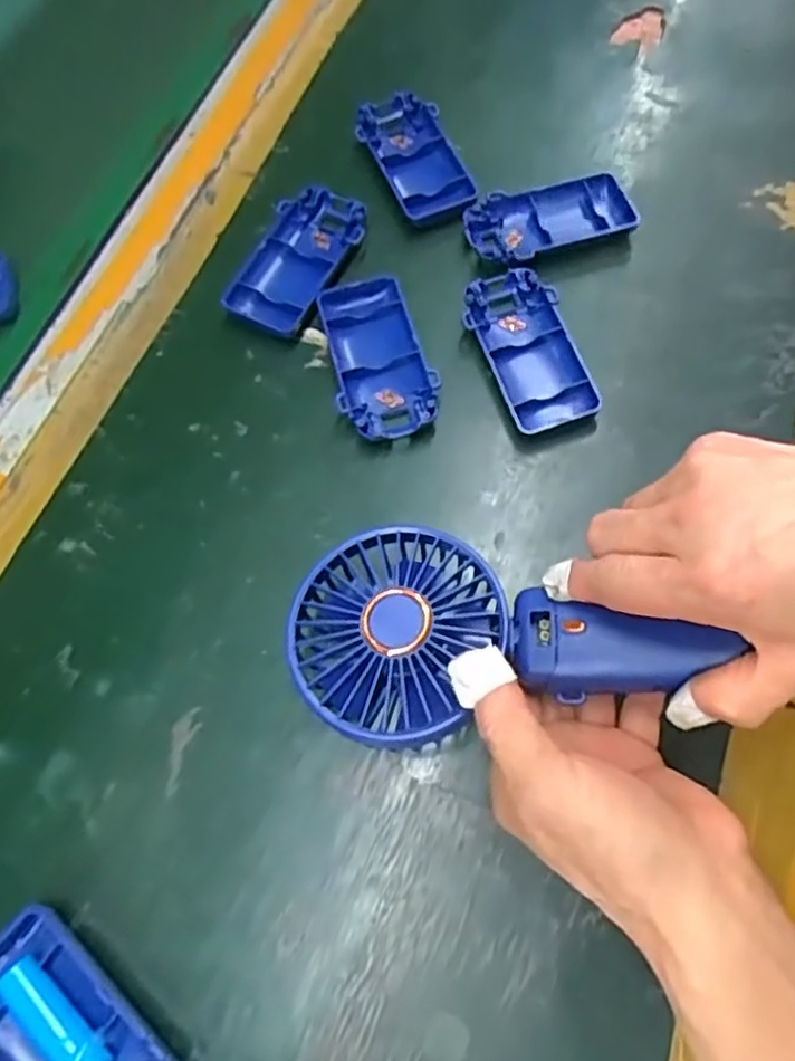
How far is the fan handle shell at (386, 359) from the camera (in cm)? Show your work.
Edge pixels: (363, 280), (400, 440)
Physical size ≈ 8.6 cm
Size in the image = sqrt((400 - 363)^2 + (440 - 280)^2) = 164 px
Focal length ≈ 730 px
Distance from the camera = focal length * physical size / size in the image = 730 * 8.6 / 164 = 38.3 cm
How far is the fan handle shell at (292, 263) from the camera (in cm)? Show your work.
Edge pixels: (338, 195), (256, 328)
Physical size ≈ 8.7 cm
Size in the image = sqrt((338 - 256)^2 + (328 - 195)^2) = 156 px
Distance from the camera = focal length * physical size / size in the image = 730 * 8.7 / 156 = 40.7 cm
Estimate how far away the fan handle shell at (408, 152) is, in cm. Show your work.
Edge pixels: (396, 93), (457, 216)
Physical size ≈ 8.2 cm
Size in the image = sqrt((457 - 396)^2 + (216 - 93)^2) = 137 px
Distance from the camera = focal length * physical size / size in the image = 730 * 8.2 / 137 = 43.7 cm
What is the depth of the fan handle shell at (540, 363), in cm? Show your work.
Edge pixels: (494, 276), (561, 428)
Physical size ≈ 8.7 cm
Size in the image = sqrt((561 - 494)^2 + (428 - 276)^2) = 166 px
Distance from the camera = focal length * physical size / size in the image = 730 * 8.7 / 166 = 38.3 cm
